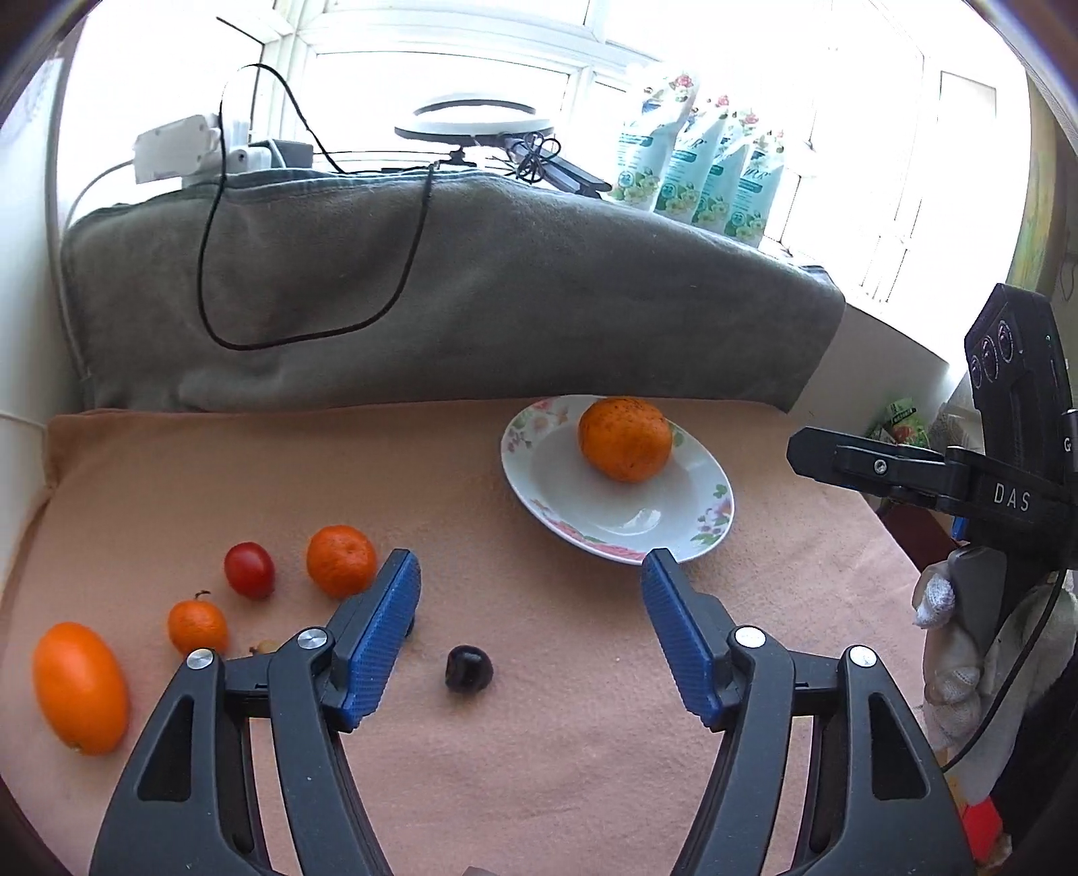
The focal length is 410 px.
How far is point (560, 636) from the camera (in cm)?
21.6
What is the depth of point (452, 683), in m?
0.175
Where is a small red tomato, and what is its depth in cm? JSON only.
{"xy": [248, 567], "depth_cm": 18.3}
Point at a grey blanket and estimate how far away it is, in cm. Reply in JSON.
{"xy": [533, 290], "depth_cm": 28.5}
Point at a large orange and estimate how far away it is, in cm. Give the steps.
Location: (623, 436)
Edges: (578, 440), (672, 440)
Apparent size = 672 - 578 = 94 px
Real size: about 7.0 cm
Depth = focal length * real size / apparent size = 410 * 7.0 / 94 = 30.5 cm
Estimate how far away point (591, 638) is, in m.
0.218
